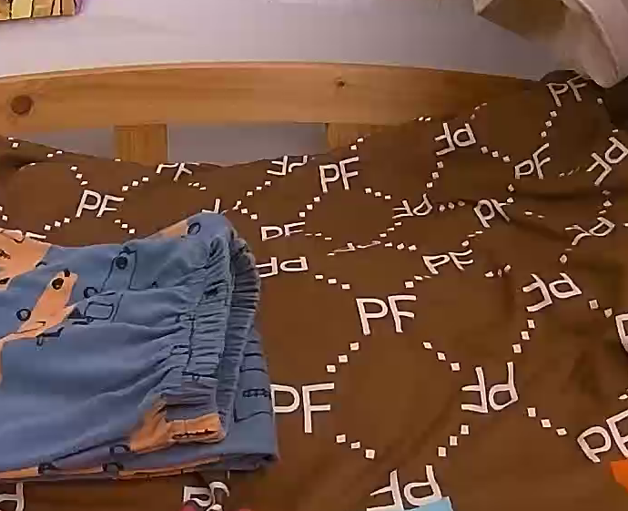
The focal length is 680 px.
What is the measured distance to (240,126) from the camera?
1.984 feet

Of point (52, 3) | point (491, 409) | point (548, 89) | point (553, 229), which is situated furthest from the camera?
point (52, 3)

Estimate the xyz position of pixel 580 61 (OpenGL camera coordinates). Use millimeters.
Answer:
(191, 143, -446)

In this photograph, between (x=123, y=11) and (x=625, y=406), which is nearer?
(x=625, y=406)

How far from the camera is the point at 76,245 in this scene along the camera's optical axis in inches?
19.08

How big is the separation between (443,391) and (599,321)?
0.09 metres

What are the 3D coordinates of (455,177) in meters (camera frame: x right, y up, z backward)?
(0.107, 0.061, -0.507)

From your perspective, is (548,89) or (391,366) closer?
(391,366)

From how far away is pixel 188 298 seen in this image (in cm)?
31.1

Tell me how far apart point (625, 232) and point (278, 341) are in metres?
0.21

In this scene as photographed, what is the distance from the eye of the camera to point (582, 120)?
1.520 ft

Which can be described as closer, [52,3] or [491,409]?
[491,409]

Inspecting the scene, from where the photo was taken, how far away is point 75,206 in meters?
0.51

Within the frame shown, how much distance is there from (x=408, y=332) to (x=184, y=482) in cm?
13.8

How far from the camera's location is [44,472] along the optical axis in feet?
0.84

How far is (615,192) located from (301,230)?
0.23 m

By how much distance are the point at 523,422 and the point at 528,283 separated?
8.2 centimetres

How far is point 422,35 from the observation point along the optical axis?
669mm

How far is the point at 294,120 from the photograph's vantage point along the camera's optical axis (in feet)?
1.98

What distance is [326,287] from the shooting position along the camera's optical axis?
0.37 m

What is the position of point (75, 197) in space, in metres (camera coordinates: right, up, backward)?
(-0.187, 0.051, -0.519)

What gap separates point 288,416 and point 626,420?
162mm

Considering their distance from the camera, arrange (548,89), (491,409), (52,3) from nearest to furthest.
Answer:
(491,409) < (548,89) < (52,3)
